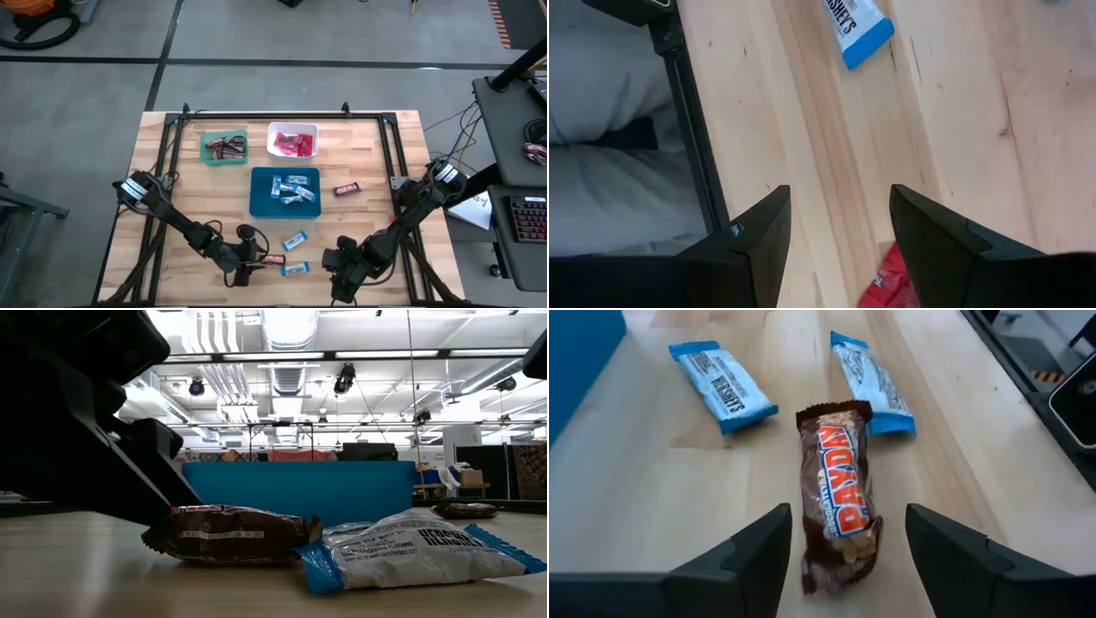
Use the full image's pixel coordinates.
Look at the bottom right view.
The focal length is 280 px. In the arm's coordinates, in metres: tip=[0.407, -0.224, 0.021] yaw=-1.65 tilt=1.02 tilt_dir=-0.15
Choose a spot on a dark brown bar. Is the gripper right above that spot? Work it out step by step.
Dark brown bar: at (838, 495)
Spot straight below the gripper: (850, 514)
Gap right in the image ≈ -0.005 m
Gap up in the image ≈ 0.006 m
Image right, in the arm's axes = (cos(yaw), sin(yaw)) = (cos(-1.65), sin(-1.65)) = (-0.079, -0.997)
Image up, in the arm's axes = (-sin(yaw), cos(yaw)) = (0.997, -0.079)
Move = gap right * image right + gap up * image up = -0.005 * (-0.079, -0.997) + 0.006 * (0.997, -0.079) = (0.006, 0.005) m
Target = tip + move = (0.407, -0.224) + (0.006, 0.005) = (0.413, -0.219) m
Distance to move = sqrt(0.006^2 + 0.005^2) = 0.008 m
Lined up (within 0.02 m)? 0.008 < 0.02, so yes
